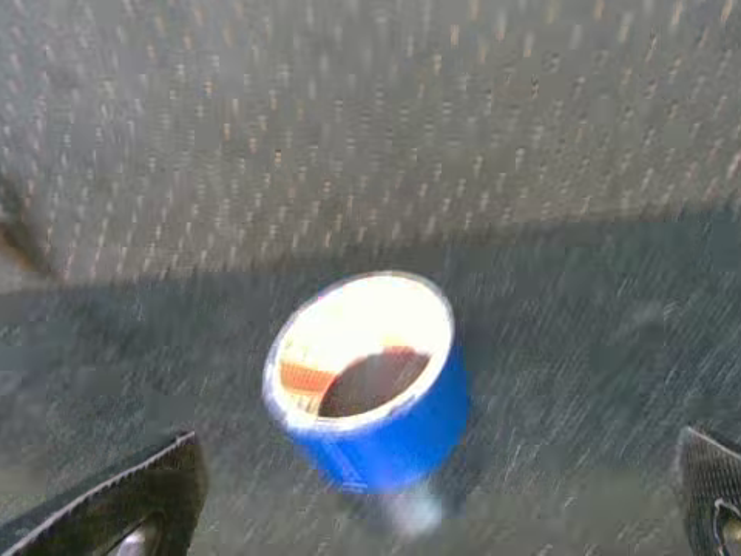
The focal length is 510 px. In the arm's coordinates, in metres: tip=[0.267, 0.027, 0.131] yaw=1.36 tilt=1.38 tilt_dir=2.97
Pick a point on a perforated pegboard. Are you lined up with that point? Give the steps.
Perforated pegboard: at (213, 133)
Spot straight below the gripper: below the picture
Error right in the picture ≈ -0.160 m
Error up in the picture ≈ 0.256 m
Picture right, in the arm's axes = (cos(yaw), sin(yaw)) = (cos(1.36), sin(1.36)) = (0.209, 0.978)
Picture up, in the arm's axes = (-sin(yaw), cos(yaw)) = (-0.978, 0.209)
Move = error right · picture right + error up · picture up = -0.160 · (0.209, 0.978) + 0.256 · (-0.978, 0.209) = (-0.284, -0.103) m
Target = tip + move = (0.267, 0.027) + (-0.284, -0.103) = (-0.017, -0.076) m
Length of the move = √((-0.284)² + (-0.103)²) = 0.302 m
Lined up (within 0.02 m)? 0.302 ≥ 0.02, so no
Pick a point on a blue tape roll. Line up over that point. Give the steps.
Blue tape roll: at (377, 456)
Spot straight below the gripper: below the picture
Error right in the picture ≈ -0.043 m
Error up in the picture ≈ 0.050 m
Picture right, in the arm's axes = (cos(yaw), sin(yaw)) = (cos(1.36), sin(1.36)) = (0.209, 0.978)
Picture up, in the arm's axes = (-sin(yaw), cos(yaw)) = (-0.978, 0.209)
Move = error right · picture right + error up · picture up = -0.043 · (0.209, 0.978) + 0.050 · (-0.978, 0.209) = (-0.058, -0.032) m
Target = tip + move = (0.267, 0.027) + (-0.058, -0.032) = (0.209, -0.005) m
Length of the move = √((-0.058)² + (-0.032)²) = 0.066 m
Lined up before the move (within 0.02 m)? 0.066 ≥ 0.02, so no
